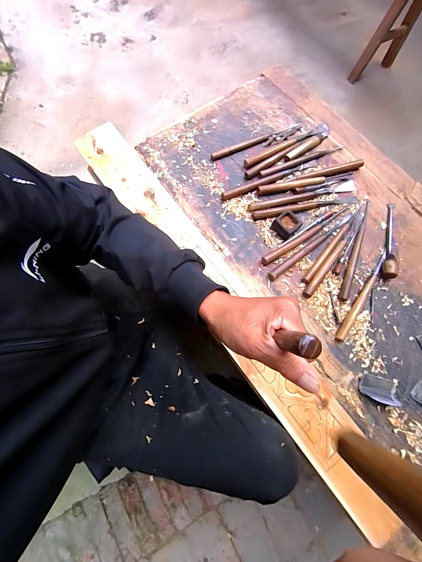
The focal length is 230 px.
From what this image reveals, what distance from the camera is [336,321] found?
1.496 feet

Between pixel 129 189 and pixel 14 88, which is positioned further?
pixel 14 88

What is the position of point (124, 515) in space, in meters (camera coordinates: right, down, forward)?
(-0.270, 0.729, 0.719)

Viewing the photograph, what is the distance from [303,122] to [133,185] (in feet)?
1.533

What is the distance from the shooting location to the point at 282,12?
1507 mm

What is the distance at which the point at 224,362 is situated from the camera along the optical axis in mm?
836

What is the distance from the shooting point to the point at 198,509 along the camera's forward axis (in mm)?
731

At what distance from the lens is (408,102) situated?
1.224 meters

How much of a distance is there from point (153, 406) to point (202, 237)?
330 millimetres

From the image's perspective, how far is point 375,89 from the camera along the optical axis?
1.282 metres

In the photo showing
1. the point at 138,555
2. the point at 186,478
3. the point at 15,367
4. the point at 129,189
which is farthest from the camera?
the point at 138,555

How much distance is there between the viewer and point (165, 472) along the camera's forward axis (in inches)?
14.91

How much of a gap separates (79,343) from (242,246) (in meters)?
0.347

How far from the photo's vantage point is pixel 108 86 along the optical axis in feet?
4.153

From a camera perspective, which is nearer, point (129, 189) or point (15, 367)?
point (15, 367)

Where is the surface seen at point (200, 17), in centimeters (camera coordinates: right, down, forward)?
(-7.1, -172.1, 151.0)

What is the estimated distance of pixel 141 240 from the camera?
309mm

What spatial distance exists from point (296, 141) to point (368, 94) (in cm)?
119.3

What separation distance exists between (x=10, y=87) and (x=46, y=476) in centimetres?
175.4

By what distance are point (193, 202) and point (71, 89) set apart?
4.422 feet

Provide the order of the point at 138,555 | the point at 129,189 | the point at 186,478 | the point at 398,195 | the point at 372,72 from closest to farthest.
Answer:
the point at 186,478, the point at 129,189, the point at 398,195, the point at 138,555, the point at 372,72

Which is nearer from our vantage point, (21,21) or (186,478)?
(186,478)

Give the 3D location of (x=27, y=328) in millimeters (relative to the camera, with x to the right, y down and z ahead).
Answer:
(-166, 43, 209)
